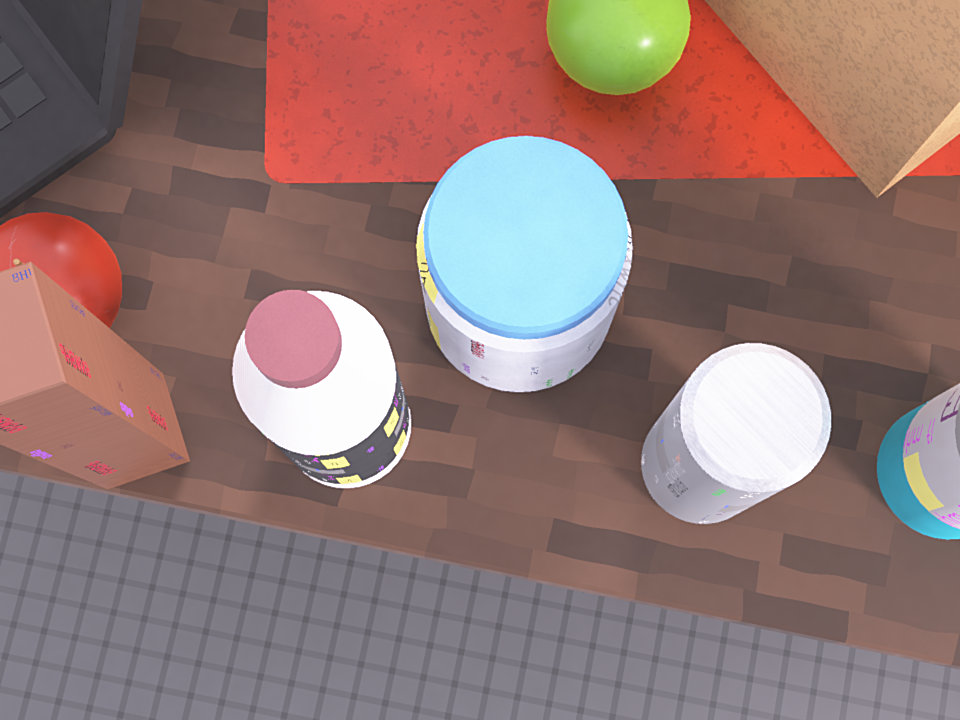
Prompt: How far from the camera would you say the can at pixel [736, 434] is? (in inches) Answer in JSON.
Response: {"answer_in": 19.1}

Prompt: Depth to the box at pixel [79, 388], please. (in inches) Answer in JSON.
Response: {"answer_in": 17.7}

Prompt: Measure the straight-line distance from the jar at pixel [523, 262] to the bottle at pixel [323, 386]. (in inches) Answer in JSON.
Response: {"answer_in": 3.9}

Prompt: Estimate the distance that separates the can at pixel [736, 434] and the box at pixel [79, 388]. (in inches) Answer in JSON.
Response: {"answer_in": 8.7}

Prompt: what is distance of the jar at pixel [523, 262] to the camera
(in inches) Answer in JSON.
Response: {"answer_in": 20.5}

